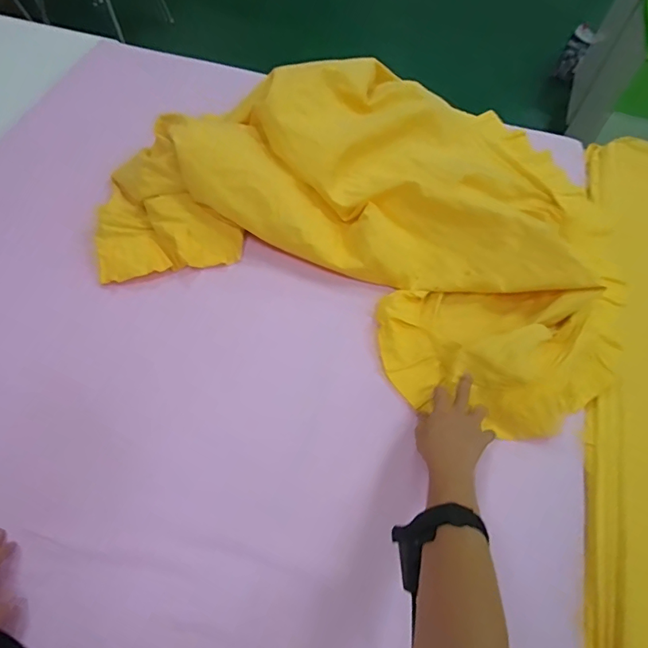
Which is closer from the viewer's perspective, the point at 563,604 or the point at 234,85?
the point at 563,604

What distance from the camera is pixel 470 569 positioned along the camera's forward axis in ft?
1.270

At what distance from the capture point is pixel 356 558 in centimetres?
56.8

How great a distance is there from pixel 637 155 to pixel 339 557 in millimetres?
1097

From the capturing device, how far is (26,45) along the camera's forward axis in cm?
147.2

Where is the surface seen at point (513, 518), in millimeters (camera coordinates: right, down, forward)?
(267, 275, 638)

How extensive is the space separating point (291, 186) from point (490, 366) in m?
0.465

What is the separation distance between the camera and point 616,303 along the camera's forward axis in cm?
78.9

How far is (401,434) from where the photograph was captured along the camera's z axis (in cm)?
64.2

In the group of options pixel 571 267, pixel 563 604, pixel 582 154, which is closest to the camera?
pixel 563 604

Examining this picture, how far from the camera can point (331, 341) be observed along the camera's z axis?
759 millimetres

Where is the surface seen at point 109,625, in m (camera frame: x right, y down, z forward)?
(-0.265, 0.373, 0.525)

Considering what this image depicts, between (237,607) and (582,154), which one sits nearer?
(237,607)

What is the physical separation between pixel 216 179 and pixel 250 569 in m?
0.618

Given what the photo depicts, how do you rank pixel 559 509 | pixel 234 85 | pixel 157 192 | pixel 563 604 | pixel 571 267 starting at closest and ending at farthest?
pixel 563 604 → pixel 559 509 → pixel 571 267 → pixel 157 192 → pixel 234 85

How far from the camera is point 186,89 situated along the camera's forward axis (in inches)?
48.60

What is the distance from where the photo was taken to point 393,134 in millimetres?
918

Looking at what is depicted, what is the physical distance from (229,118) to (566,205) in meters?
0.709

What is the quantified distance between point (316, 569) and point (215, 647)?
0.151 m

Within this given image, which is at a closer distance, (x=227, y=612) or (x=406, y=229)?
(x=227, y=612)

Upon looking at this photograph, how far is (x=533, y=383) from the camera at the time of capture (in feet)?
2.230

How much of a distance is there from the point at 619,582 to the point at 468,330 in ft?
1.269

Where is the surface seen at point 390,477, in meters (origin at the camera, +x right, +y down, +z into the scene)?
(0.091, 0.212, 0.617)
